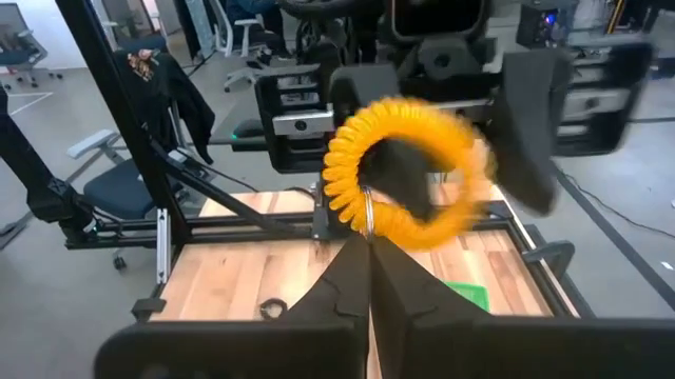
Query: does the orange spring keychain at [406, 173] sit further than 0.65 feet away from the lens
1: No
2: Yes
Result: 1
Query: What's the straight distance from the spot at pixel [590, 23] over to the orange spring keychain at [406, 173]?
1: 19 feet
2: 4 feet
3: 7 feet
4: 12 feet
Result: 1
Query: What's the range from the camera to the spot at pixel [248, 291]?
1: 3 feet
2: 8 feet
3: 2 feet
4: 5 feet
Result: 3
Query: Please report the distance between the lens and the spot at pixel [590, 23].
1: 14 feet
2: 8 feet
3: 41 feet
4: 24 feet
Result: 1
